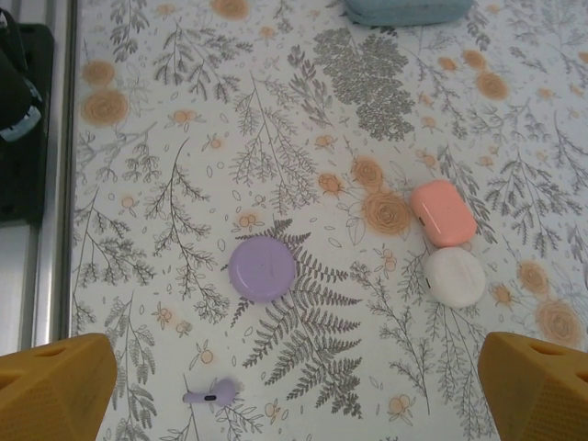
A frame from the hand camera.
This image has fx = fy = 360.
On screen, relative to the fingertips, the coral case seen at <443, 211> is higher.
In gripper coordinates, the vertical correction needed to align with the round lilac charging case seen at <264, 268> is 0.08 metres down.
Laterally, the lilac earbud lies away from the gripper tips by 0.05 metres left.
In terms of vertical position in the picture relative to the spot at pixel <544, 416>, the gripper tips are further up.
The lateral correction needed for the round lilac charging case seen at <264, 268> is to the left.
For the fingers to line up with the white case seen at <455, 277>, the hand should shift 0.13 metres right.
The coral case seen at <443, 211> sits 0.25 metres from the gripper's fingertips.
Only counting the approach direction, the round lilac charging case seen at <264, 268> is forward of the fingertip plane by 0.15 metres.
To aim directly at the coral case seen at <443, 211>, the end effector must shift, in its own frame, down.
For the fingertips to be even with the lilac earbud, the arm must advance 0.09 metres.
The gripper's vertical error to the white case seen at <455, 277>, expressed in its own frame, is 0.10 metres down.
